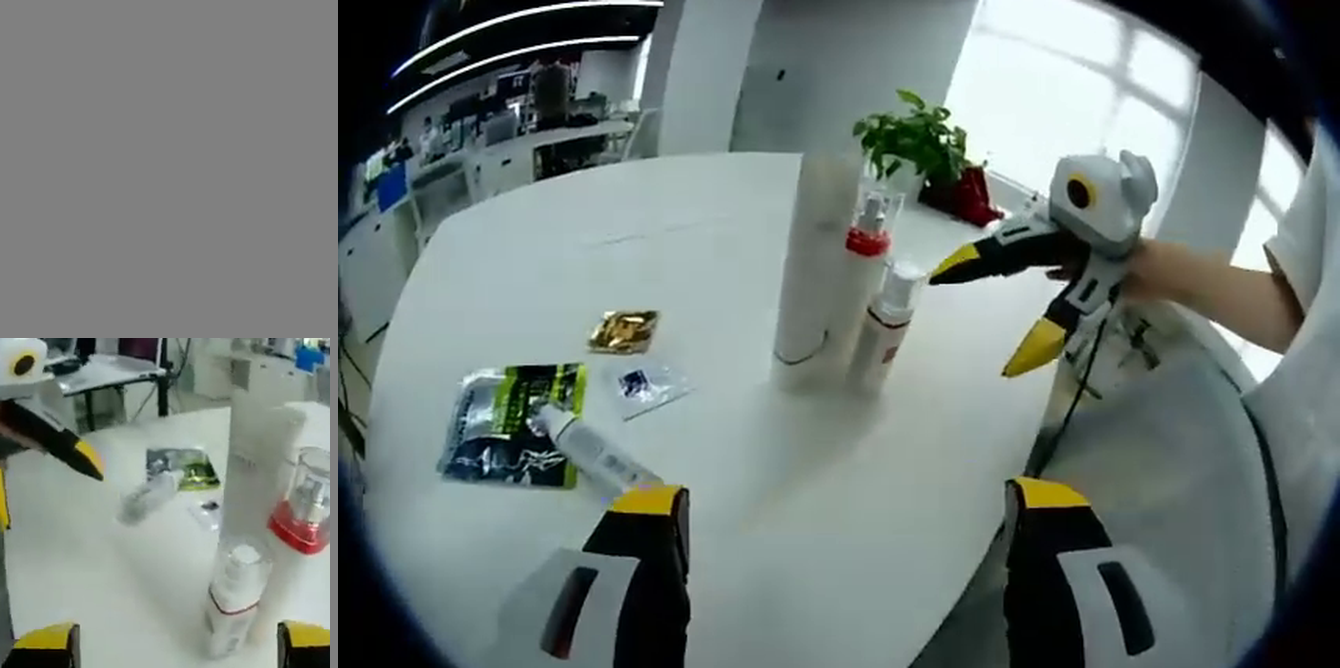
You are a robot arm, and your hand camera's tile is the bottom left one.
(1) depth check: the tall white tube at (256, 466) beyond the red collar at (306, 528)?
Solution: Yes
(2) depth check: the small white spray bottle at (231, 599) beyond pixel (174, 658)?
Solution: No
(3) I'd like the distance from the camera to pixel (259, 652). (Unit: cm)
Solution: Roughly 19.6 cm
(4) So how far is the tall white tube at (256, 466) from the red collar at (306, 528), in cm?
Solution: Roughly 5.3 cm
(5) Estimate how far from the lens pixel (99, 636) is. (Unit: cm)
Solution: Roughly 21.6 cm
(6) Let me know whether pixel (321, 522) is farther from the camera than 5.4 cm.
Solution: Yes
